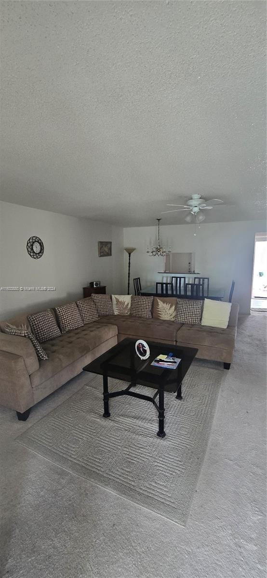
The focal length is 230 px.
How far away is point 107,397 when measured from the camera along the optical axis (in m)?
2.23

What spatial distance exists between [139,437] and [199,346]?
1.62m

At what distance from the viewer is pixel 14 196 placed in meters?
3.06

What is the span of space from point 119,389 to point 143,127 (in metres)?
2.46

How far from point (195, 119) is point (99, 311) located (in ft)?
11.2

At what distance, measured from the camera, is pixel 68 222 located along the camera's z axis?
4.62 m

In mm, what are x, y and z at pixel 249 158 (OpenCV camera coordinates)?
(956, -1075, 1938)

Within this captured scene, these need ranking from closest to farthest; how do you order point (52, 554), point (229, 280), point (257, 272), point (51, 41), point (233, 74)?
point (51, 41)
point (233, 74)
point (52, 554)
point (229, 280)
point (257, 272)

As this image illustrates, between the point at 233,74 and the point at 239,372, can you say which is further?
the point at 239,372

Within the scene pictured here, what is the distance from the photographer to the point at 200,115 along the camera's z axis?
1318mm

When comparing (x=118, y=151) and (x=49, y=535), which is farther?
(x=118, y=151)

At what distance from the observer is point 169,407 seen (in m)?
2.37

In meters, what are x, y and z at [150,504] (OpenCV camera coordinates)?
(0.11, 1.35, 1.47)

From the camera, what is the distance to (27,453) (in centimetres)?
184

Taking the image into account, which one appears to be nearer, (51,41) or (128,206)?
(51,41)

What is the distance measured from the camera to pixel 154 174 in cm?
231

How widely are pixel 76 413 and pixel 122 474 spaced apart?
784 millimetres

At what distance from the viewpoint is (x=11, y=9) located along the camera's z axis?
746 millimetres

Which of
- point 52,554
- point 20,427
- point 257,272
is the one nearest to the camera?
point 52,554

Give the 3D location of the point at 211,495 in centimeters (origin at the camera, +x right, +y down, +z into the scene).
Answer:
(51, 134, 152)

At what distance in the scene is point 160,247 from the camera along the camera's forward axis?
6.06 meters

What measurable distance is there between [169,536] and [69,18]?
2.36m

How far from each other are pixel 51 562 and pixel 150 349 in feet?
5.72
